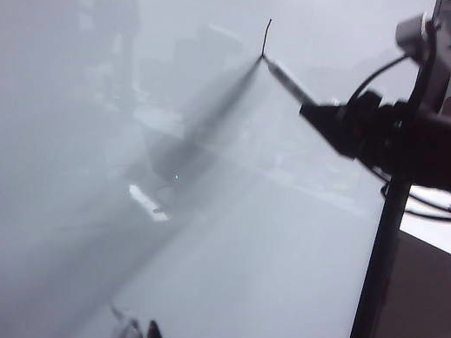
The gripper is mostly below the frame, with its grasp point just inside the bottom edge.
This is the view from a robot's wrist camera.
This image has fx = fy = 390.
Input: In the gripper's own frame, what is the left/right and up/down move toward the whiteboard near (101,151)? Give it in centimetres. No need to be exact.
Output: left 7, down 9
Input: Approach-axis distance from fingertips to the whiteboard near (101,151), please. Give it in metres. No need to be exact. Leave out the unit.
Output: 0.29
